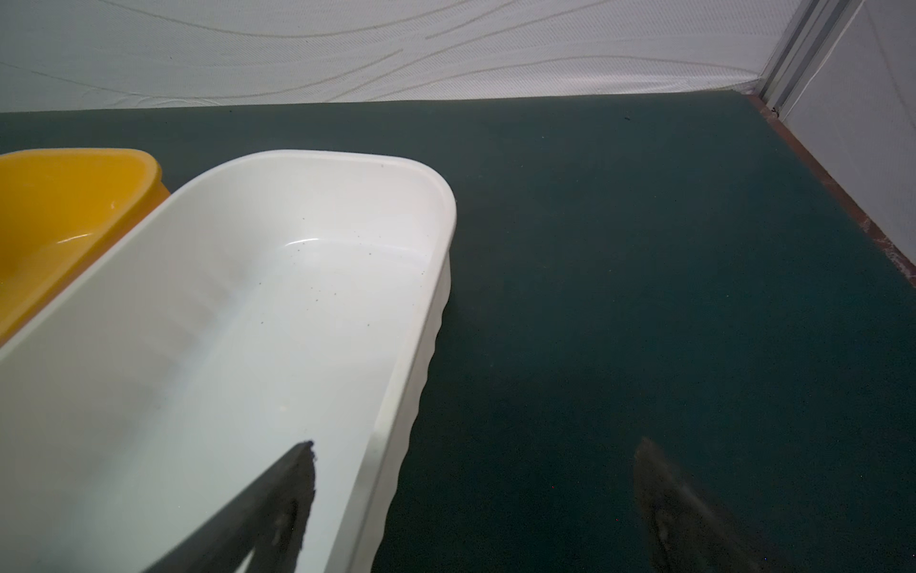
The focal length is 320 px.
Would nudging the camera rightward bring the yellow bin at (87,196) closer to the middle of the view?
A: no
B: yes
A

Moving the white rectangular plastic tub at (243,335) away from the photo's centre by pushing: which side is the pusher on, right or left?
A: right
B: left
A

